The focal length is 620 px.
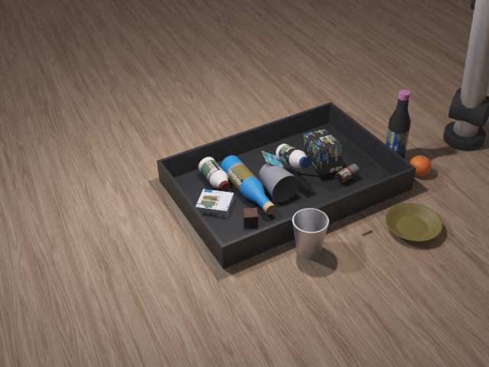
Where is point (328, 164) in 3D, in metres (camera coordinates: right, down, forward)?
(0.238, -0.053, 1.748)

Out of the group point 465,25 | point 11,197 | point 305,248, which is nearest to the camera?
point 305,248

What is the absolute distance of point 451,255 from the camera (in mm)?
1540

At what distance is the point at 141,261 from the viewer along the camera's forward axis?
155.0 centimetres

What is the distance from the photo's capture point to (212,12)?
2.69 metres

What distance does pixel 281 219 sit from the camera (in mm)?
1655

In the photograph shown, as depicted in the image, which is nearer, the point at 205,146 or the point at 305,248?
the point at 305,248

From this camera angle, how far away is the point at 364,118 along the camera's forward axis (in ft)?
6.63

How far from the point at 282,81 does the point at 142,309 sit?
109.2 cm

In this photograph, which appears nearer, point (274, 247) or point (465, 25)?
point (274, 247)

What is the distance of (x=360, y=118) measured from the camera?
79.62 inches

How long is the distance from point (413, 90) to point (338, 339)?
1104mm

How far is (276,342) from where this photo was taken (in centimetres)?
135.3

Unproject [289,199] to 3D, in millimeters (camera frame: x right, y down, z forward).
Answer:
(126, 45, 1714)

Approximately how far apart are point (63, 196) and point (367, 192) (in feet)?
2.78

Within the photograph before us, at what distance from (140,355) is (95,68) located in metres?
1.32

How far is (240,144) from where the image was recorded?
1.86m
